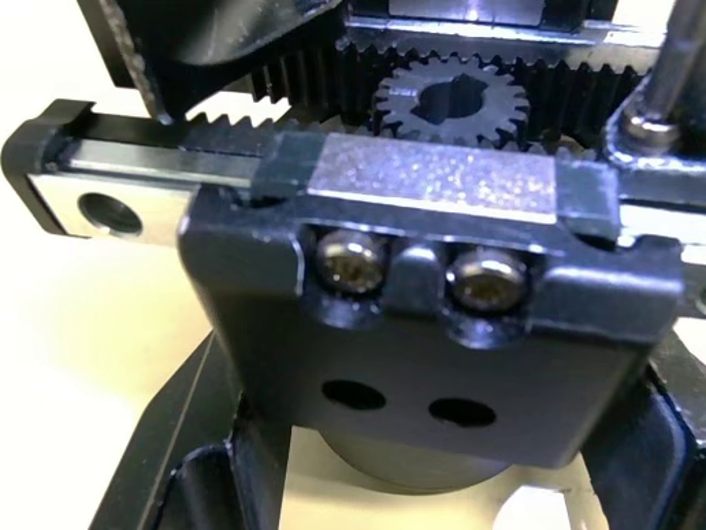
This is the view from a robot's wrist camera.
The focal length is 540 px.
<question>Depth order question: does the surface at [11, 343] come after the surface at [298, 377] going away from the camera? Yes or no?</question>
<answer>yes</answer>
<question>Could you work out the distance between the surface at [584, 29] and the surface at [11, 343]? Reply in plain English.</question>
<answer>The distance is about 117 millimeters.</answer>
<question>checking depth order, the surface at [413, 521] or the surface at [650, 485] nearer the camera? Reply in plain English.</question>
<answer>The surface at [650, 485], by the look of it.</answer>
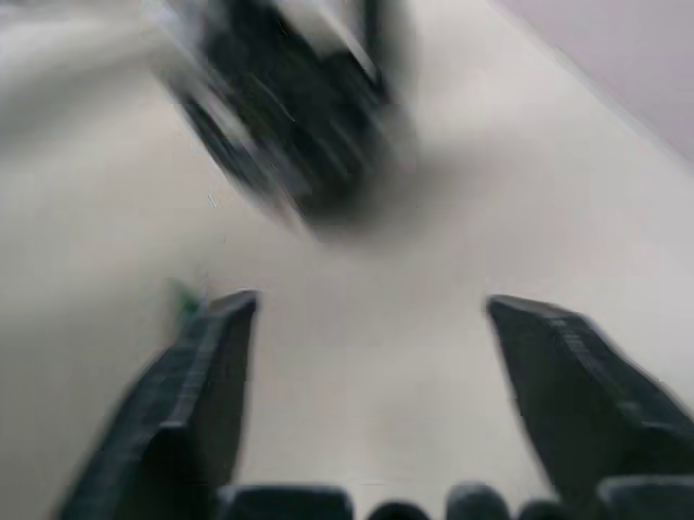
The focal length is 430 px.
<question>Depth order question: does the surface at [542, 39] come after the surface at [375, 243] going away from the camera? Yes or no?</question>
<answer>yes</answer>
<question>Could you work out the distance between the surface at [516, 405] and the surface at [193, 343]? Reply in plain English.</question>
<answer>The distance is about 67 millimeters.</answer>
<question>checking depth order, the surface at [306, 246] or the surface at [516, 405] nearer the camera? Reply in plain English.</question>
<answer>The surface at [516, 405], by the look of it.</answer>
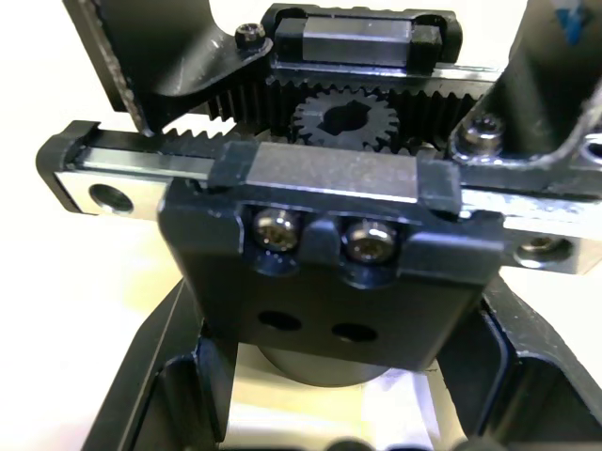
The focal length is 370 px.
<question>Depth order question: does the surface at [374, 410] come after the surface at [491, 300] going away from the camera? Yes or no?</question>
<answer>yes</answer>
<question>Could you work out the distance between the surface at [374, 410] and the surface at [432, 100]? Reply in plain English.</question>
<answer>The distance is about 69 millimeters.</answer>
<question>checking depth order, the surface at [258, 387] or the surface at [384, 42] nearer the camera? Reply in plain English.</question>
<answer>The surface at [384, 42], by the look of it.</answer>
